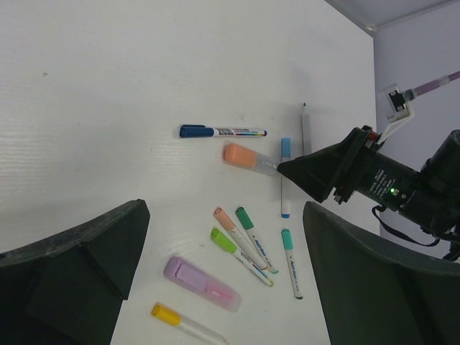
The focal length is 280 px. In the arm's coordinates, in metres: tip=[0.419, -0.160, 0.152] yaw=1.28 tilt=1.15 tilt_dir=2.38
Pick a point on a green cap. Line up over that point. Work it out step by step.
Green cap: at (219, 238)
Spot straight below the gripper: (115, 198)
Gap right in the image ≈ 0.119 m
Gap up in the image ≈ -0.048 m
Image right, in the arm's axes = (cos(yaw), sin(yaw)) = (cos(1.28), sin(1.28)) = (0.287, 0.958)
Image up, in the arm's axes = (-sin(yaw), cos(yaw)) = (-0.958, 0.287)
Move = gap right × image right + gap up × image up = 0.119 × (0.287, 0.958) + (-0.048) × (-0.958, 0.287) = (0.080, 0.100) m
Goal = tip + move = (0.419, -0.160) + (0.080, 0.100) = (0.499, -0.060) m
Length of the move = √(0.080² + 0.100²) = 0.128 m
Lined up to begin with (within 0.02 m)? 0.128 ≥ 0.02, so no
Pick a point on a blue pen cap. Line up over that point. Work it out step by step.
Blue pen cap: at (288, 244)
Spot straight below the gripper: (115, 198)
Gap right in the image ≈ 0.262 m
Gap up in the image ≈ -0.073 m
Image right, in the arm's axes = (cos(yaw), sin(yaw)) = (cos(1.28), sin(1.28)) = (0.287, 0.958)
Image up, in the arm's axes = (-sin(yaw), cos(yaw)) = (-0.958, 0.287)
Move = gap right × image right + gap up × image up = 0.262 × (0.287, 0.958) + (-0.073) × (-0.958, 0.287) = (0.145, 0.230) m
Goal = tip + move = (0.419, -0.160) + (0.145, 0.230) = (0.564, 0.070) m
Length of the move = √(0.145² + 0.230²) = 0.272 m
Lined up to begin with (within 0.02 m)? 0.272 ≥ 0.02, so no
